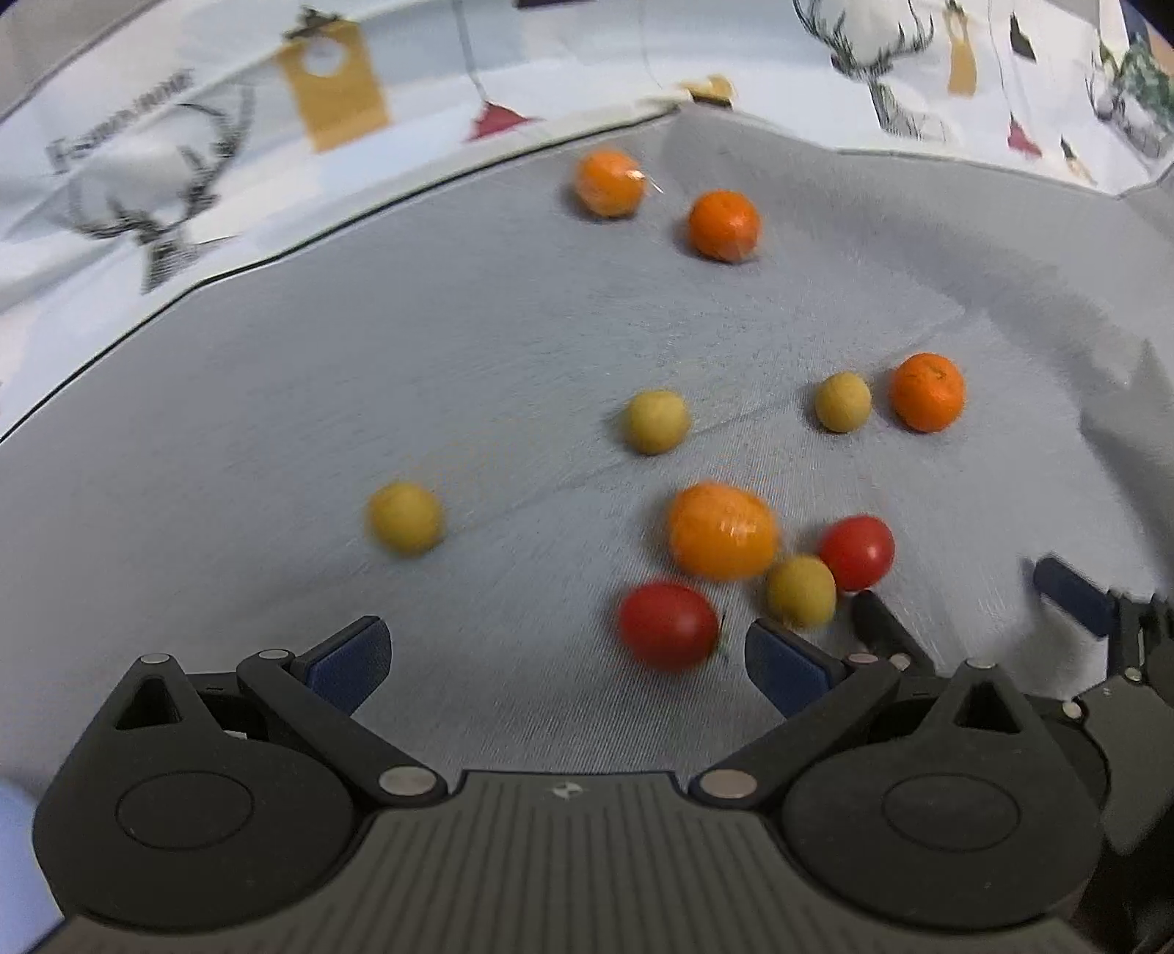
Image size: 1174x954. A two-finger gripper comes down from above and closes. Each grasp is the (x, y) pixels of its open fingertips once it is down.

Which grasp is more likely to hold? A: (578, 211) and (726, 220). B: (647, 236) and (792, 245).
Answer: B

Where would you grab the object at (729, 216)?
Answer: [[645, 228], [791, 241]]

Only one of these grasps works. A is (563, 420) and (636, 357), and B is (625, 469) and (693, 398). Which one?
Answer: B

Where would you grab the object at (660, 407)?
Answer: [[655, 387], [660, 476]]

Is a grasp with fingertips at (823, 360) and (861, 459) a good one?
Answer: No

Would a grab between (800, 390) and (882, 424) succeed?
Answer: Yes

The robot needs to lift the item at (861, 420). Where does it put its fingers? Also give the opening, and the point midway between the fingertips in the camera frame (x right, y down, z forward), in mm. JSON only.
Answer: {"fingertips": [[800, 375], [883, 440]], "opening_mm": 48, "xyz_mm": [119, -37, 219]}

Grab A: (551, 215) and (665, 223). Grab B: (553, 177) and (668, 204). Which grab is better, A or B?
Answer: B

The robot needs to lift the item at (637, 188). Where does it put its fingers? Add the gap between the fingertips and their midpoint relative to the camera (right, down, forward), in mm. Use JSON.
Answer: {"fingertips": [[555, 187], [662, 192]], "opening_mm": 59, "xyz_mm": [20, -167, 270]}

